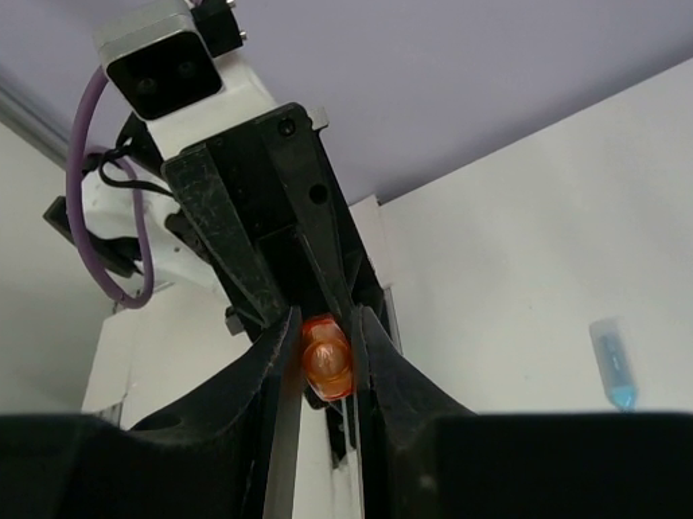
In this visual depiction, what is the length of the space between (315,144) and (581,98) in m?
0.640

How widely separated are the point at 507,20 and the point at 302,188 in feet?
1.767

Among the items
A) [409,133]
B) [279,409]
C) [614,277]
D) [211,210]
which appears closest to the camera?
[279,409]

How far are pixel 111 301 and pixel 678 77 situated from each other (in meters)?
0.992

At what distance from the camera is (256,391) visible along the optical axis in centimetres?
8.7

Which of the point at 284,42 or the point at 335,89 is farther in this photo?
the point at 335,89

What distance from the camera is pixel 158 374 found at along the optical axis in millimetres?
869

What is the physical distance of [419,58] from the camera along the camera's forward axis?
66.7cm

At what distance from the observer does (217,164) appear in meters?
0.222

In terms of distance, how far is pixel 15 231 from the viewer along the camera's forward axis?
0.847 metres

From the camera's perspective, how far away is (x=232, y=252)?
0.214 meters

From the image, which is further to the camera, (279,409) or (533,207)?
(533,207)

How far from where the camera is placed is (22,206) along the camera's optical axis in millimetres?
812

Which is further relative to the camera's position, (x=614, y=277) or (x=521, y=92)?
(x=521, y=92)

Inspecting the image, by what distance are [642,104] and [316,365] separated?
0.694 meters

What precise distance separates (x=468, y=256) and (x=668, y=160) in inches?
9.89

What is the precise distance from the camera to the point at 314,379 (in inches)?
4.98

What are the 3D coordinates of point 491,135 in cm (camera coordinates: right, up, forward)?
(21.3, 18.2, 77.3)

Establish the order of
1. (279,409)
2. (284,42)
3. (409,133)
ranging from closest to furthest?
(279,409)
(284,42)
(409,133)

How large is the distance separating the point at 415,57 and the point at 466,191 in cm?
19.3

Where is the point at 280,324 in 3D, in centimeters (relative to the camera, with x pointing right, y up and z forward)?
(-1.6, -1.6, 12.8)

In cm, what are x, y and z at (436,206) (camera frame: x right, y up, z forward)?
(12.7, 7.5, 75.0)

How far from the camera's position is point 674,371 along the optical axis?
0.488 meters
